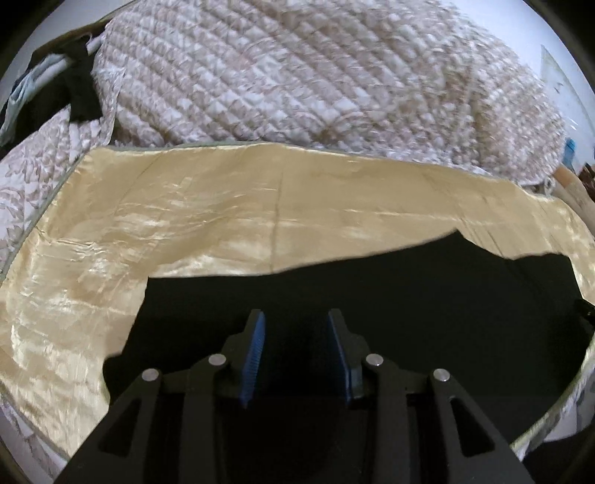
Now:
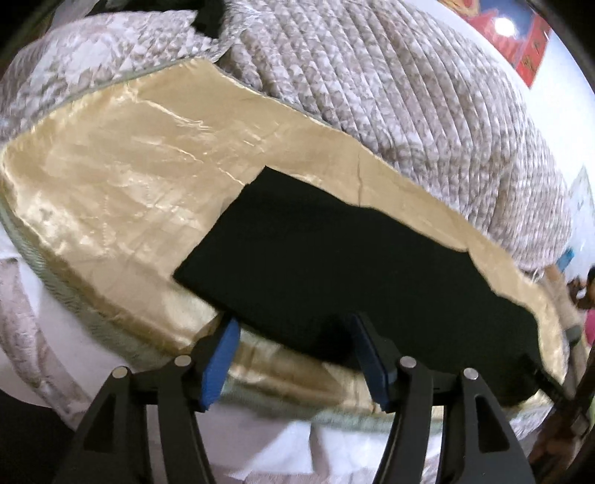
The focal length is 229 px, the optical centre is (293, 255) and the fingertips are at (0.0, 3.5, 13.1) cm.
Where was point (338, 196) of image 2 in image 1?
[238, 270]
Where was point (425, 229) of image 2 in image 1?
[386, 230]
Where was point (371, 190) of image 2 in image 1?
[291, 222]
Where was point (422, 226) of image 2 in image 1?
[381, 228]
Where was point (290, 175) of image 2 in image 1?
[175, 276]
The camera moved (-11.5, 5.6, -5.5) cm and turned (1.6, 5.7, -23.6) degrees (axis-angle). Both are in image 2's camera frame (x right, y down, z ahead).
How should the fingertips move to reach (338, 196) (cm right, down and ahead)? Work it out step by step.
Same point in image 1: (238, 270)
Lens distortion: small
Corrected for the turn = (238, 270) rotated by (-1.6, -5.7, 23.6) degrees = (211, 248)
Disparity in x = 211 − 338 = -127 px
Pixels from centre = 211 − 293 = -82 px
Depth = (focal length × move right − pixels from centre × move ahead) ÷ disparity = (229 × (-11.5) − (-82) × (-5.5)) ÷ (-127) = (-2633.5 − 451) ÷ (-127) = -3084.5 ÷ (-127) = 24.3 cm
Right of the camera ≈ 4.9 cm
Down from the camera ≈ -6.5 cm
Offset = (right, down, depth) − fingertips = (4.9, -6.5, 24.3) − (0.0, 3.5, 13.1) = (4.9, -10.0, 11.2) cm
Between the fingers? no
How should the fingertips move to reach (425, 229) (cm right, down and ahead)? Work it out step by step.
Same point in image 1: (386, 230)
Lens distortion: too large to triangulate
Depth by eye ≈ 29.6 cm
Right of the camera ≈ 19.4 cm
Down from the camera ≈ -3.9 cm
Offset = (right, down, depth) − fingertips = (19.4, -3.9, 29.6) − (0.0, 3.5, 13.1) = (19.4, -7.4, 16.5) cm
Between the fingers? no
